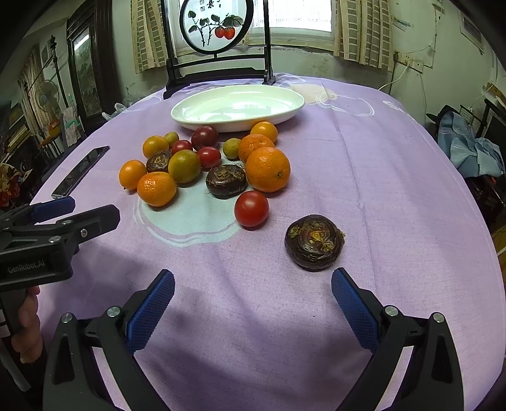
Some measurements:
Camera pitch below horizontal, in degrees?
47°

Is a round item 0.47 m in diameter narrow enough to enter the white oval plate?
no

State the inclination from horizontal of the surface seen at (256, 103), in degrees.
3°

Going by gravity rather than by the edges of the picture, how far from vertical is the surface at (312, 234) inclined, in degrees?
82°

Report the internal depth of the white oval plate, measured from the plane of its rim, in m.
0.03 m

